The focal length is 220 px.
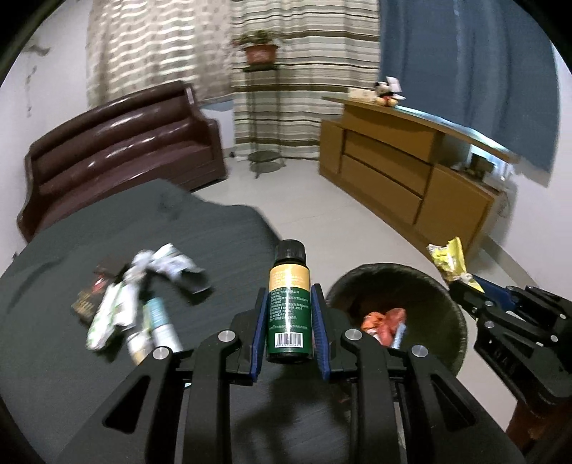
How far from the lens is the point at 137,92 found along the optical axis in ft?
4.06

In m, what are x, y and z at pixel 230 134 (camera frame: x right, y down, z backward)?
(-0.588, -1.068, -1.966)

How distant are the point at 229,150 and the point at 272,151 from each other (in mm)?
543

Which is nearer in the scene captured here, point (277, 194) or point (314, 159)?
point (277, 194)

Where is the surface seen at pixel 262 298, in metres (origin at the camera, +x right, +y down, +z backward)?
(-0.013, 0.028, -0.107)

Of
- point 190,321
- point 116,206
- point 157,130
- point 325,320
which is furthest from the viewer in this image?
point 157,130

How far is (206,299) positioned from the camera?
18.7 cm

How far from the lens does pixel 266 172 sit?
1.78m

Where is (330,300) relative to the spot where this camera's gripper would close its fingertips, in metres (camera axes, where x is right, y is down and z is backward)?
(0.058, 0.049, -0.169)

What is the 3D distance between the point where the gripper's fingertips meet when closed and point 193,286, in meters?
0.10

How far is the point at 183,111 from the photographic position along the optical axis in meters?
1.56

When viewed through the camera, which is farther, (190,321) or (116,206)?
(116,206)

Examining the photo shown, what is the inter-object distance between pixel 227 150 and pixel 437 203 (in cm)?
196.1

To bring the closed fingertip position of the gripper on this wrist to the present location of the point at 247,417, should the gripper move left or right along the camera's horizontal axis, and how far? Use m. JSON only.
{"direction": "left", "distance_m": 0.028}

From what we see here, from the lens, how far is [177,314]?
0.17 metres

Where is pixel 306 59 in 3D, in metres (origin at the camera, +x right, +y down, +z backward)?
(0.137, -1.493, -1.345)

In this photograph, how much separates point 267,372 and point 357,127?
1276 mm

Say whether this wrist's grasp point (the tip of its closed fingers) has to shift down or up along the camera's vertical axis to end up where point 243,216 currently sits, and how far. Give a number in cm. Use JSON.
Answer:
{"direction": "up", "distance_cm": 6.8}

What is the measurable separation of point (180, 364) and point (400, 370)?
0.267 feet

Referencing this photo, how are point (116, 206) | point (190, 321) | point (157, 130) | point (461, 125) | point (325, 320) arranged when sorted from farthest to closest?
point (157, 130), point (461, 125), point (116, 206), point (190, 321), point (325, 320)

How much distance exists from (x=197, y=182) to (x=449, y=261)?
1707mm

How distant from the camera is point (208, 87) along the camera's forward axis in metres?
1.59

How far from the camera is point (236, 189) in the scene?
1.58m

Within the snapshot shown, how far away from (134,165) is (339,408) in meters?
1.85

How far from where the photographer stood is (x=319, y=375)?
0.446 feet

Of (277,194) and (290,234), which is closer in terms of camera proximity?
(290,234)

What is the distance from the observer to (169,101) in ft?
4.78
